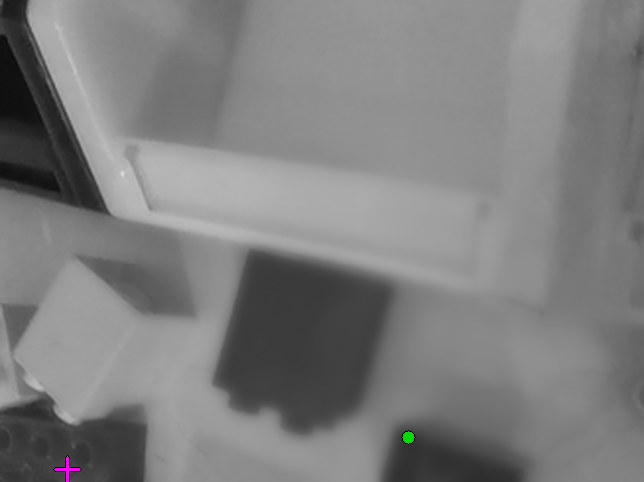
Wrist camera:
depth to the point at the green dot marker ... 19.0 cm
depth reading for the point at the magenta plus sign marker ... 22.9 cm
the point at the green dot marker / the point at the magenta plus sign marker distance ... 10.9 cm
